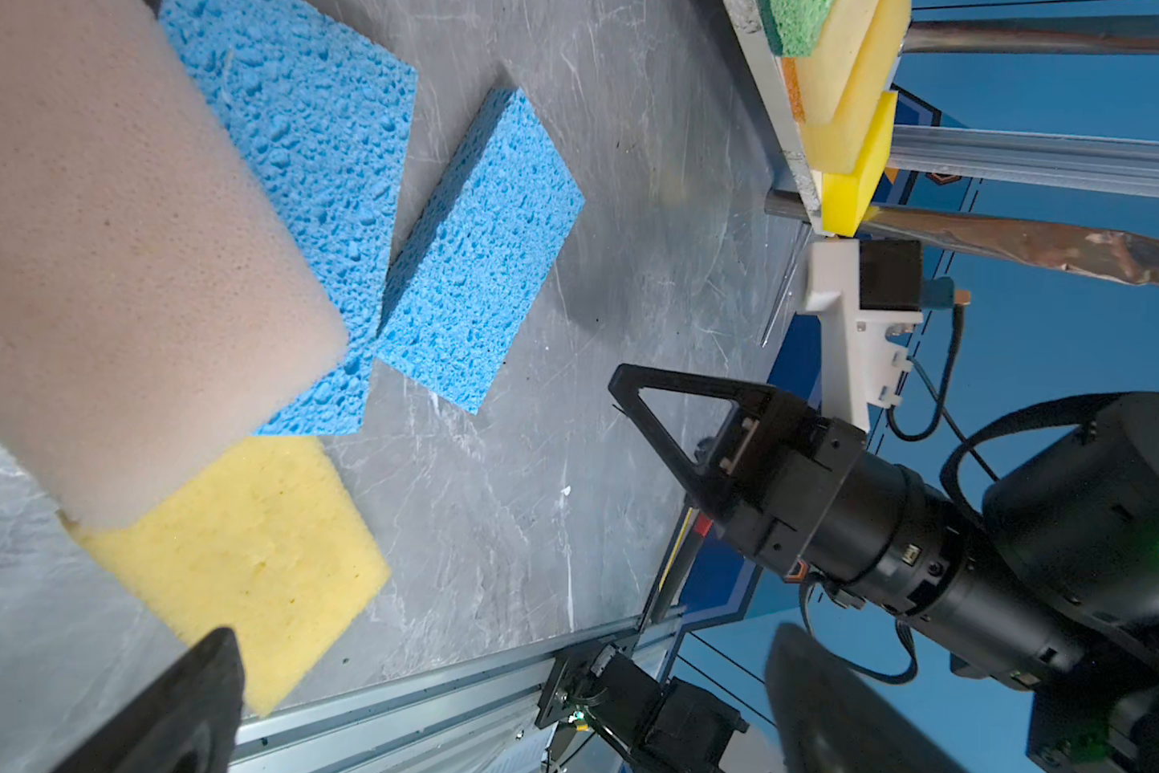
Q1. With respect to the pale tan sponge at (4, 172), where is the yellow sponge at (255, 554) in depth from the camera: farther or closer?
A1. Farther.

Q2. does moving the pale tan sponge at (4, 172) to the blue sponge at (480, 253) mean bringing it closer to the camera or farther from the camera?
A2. Farther.

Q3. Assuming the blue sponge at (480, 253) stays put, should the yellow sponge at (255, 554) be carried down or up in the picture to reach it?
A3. Up.

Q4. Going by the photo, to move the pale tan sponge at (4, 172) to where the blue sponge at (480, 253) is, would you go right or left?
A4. Right.

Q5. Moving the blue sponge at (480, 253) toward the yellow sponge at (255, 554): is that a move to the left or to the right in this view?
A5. Left.

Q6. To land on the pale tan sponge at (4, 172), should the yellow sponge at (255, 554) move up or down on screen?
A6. Up.

